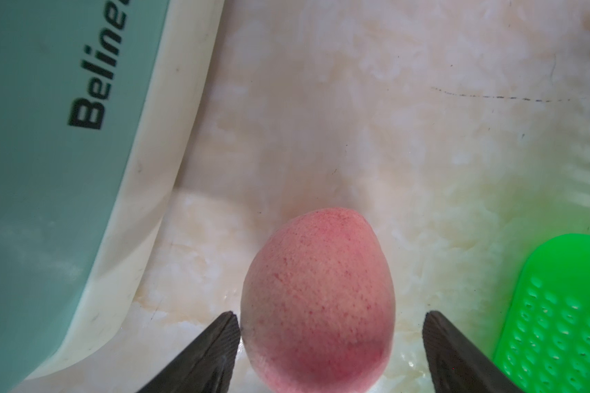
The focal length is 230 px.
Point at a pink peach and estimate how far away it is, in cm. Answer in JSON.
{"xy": [317, 307], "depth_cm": 7.9}
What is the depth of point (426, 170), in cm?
14.4
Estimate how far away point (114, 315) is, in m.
0.110
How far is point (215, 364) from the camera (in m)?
0.082
